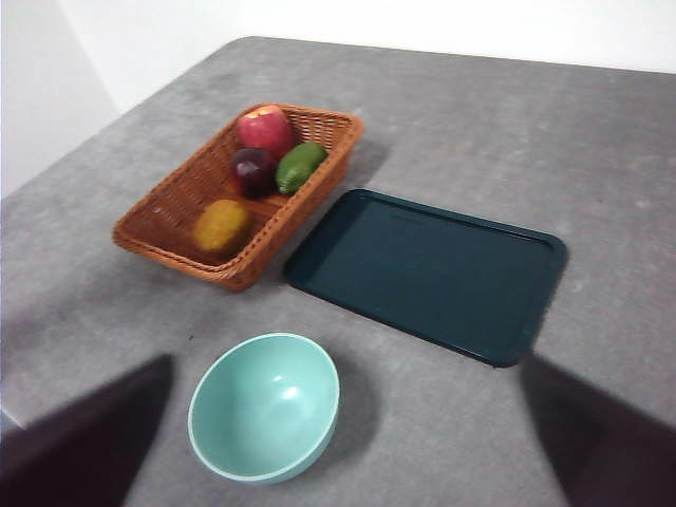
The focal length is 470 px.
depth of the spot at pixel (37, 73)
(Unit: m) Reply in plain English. The camera sees the spot at pixel (37, 73) at a depth of 1.264 metres.
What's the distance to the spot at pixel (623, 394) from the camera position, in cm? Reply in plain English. The spot at pixel (623, 394) sits 37.6 centimetres from the camera.
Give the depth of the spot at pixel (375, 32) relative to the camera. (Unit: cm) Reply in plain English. The spot at pixel (375, 32) is at a depth of 86.0 centimetres.
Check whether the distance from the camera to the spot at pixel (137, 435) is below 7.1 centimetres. No.
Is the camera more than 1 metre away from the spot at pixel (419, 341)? No.
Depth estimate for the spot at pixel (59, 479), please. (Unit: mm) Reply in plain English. In camera coordinates, the spot at pixel (59, 479) has a depth of 82 millimetres.
